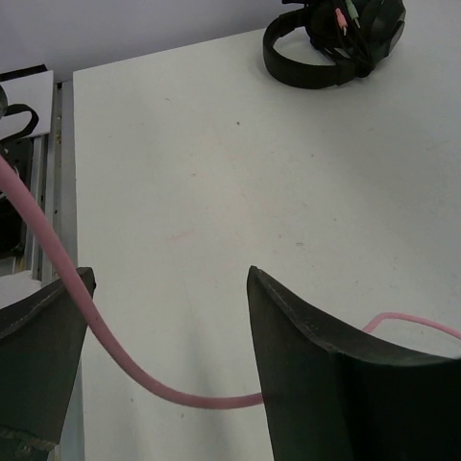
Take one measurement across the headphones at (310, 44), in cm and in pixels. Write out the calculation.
Real span ≈ 16.7 cm
Edge pixels: (263, 44), (395, 44)
Span in the image = 395 - 263 = 132 px
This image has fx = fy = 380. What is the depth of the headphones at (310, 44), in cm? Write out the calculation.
Depth = focal length * real span / span in the image = 380 * 16.7 / 132 = 48.1 cm
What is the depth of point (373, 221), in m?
0.344
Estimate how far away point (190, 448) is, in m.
0.245
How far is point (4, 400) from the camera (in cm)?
7.7
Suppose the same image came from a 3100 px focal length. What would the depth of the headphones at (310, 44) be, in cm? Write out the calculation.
Depth = focal length * real span / span in the image = 3100 * 16.7 / 132 = 392.2 cm
